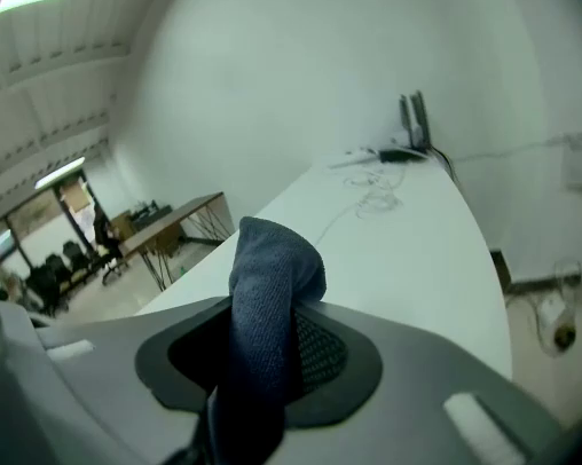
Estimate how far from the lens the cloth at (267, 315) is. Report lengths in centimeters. ~8.5 centimeters.
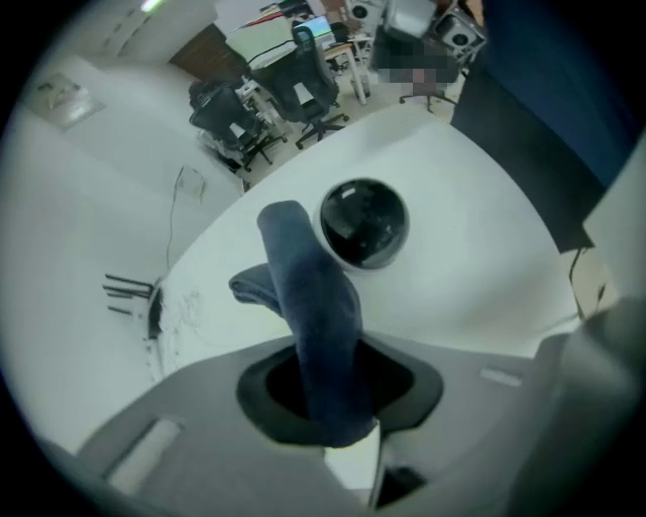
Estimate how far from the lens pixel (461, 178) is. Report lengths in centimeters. ~15.1 centimeters.
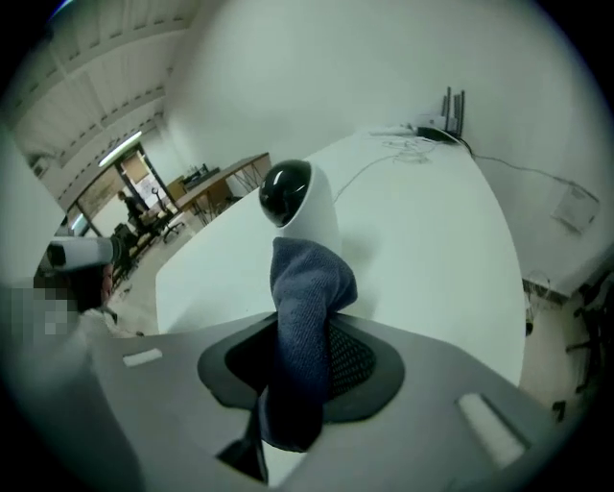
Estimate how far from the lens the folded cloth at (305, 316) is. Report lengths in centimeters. ~8.4 centimeters.
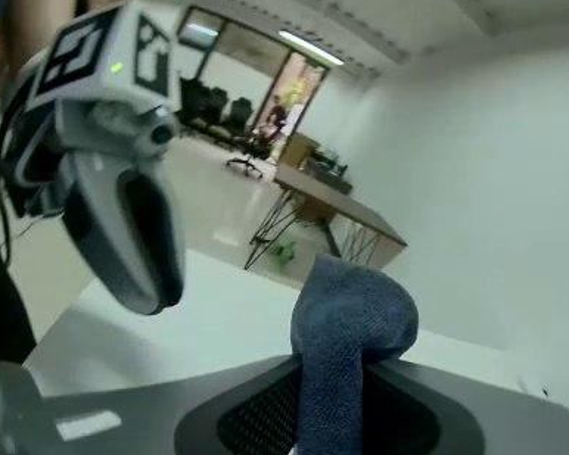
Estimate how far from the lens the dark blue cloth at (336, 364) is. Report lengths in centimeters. ~8.3 centimeters.
